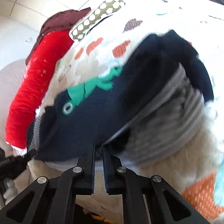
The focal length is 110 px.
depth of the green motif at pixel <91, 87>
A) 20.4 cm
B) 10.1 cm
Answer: A
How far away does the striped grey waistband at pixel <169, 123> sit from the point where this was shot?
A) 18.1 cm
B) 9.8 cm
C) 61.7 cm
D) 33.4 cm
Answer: B
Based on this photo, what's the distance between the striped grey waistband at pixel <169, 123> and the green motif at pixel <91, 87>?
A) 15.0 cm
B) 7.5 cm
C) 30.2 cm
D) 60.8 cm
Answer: A
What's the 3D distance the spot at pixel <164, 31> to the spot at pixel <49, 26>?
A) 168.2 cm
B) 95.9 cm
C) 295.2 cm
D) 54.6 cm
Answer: B
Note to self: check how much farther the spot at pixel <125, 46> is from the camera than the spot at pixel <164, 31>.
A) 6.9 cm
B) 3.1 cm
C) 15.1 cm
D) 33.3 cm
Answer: A
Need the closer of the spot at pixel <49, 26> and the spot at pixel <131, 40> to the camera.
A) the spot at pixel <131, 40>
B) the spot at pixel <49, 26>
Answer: A
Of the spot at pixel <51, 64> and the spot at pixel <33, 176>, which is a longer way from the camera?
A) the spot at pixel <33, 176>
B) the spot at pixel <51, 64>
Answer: B
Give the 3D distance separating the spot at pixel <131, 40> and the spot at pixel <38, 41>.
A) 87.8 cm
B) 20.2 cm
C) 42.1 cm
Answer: A
